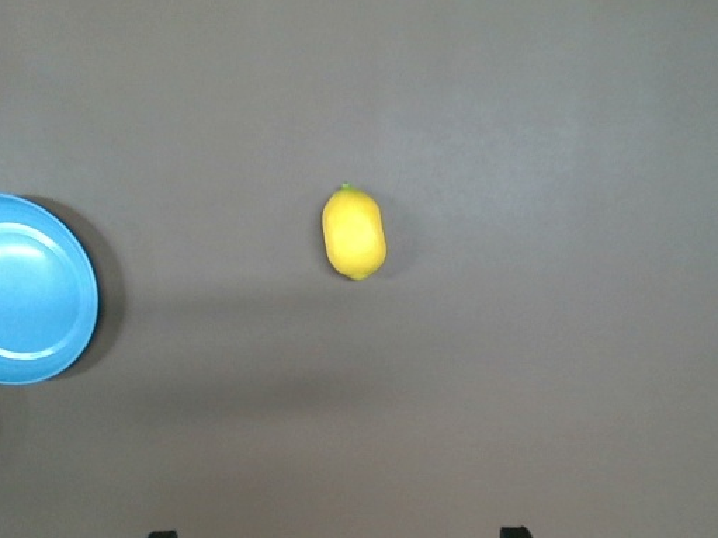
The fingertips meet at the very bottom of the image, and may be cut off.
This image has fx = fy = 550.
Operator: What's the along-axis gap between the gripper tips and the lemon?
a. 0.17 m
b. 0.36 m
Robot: b
